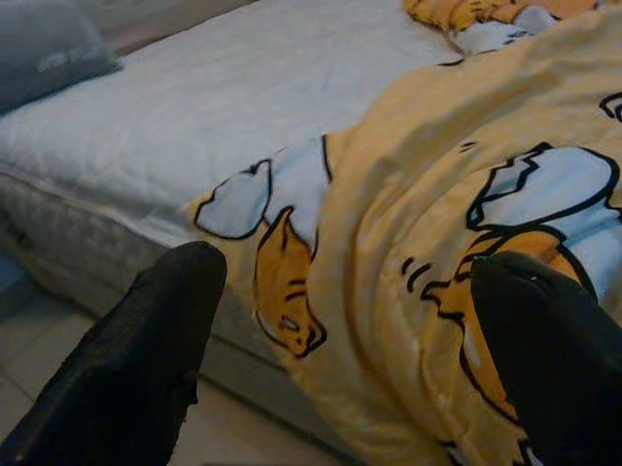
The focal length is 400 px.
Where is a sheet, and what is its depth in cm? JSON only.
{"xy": [273, 75], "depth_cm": 75.7}
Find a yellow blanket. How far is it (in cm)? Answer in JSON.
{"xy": [489, 154], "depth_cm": 35.0}
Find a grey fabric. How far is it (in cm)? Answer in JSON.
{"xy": [52, 49], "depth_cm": 90.9}
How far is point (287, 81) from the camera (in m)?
0.712
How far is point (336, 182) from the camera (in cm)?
38.4
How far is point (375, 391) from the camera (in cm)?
40.7
